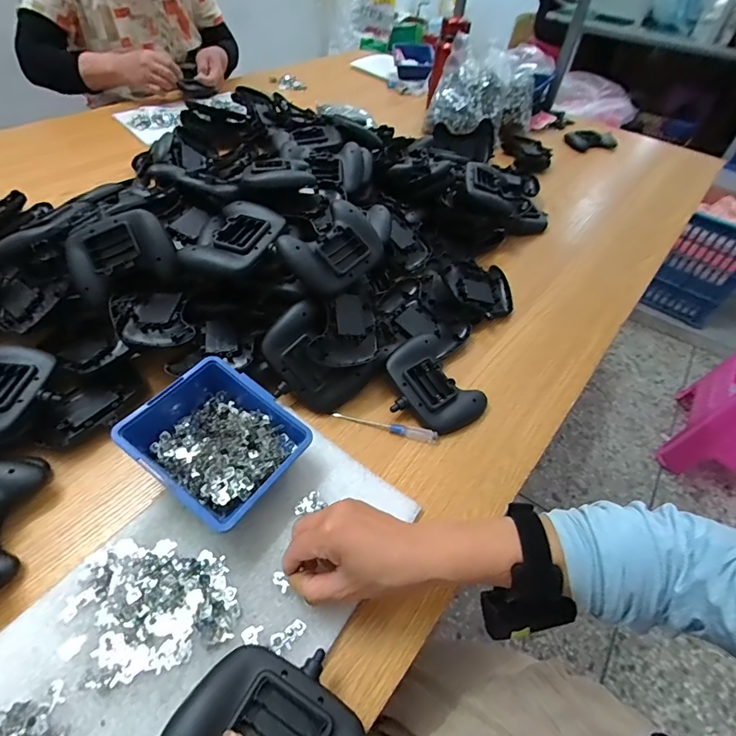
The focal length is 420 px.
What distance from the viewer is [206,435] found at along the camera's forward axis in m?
0.407

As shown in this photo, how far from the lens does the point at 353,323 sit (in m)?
0.485

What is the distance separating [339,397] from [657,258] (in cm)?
59.0

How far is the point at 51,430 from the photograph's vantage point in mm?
430

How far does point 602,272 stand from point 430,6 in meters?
2.244

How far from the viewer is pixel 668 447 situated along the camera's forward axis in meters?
1.252

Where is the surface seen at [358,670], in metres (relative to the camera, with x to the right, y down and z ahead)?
(-0.007, 0.239, 0.333)

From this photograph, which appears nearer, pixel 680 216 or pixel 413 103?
pixel 680 216

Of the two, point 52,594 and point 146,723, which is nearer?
point 146,723

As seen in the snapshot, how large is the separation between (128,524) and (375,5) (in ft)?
7.337

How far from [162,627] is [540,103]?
1.321 metres

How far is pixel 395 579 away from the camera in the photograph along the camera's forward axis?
12.18 inches

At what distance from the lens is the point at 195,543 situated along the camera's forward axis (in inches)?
14.93

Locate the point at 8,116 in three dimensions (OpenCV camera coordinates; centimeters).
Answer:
(-107.6, -75.3, 126.2)

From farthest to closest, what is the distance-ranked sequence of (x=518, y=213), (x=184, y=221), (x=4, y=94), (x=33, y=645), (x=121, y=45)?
(x=4, y=94), (x=121, y=45), (x=518, y=213), (x=184, y=221), (x=33, y=645)

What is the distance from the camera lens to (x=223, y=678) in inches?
11.09

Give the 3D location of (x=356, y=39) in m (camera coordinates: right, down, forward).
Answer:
(-0.053, -1.504, 1.933)

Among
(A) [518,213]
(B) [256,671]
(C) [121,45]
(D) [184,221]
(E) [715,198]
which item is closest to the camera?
(B) [256,671]

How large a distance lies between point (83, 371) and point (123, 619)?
0.876ft

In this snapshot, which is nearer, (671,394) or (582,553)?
(582,553)

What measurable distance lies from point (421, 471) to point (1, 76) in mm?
1645

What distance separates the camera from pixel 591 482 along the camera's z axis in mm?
1212

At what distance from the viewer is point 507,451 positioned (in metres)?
0.471
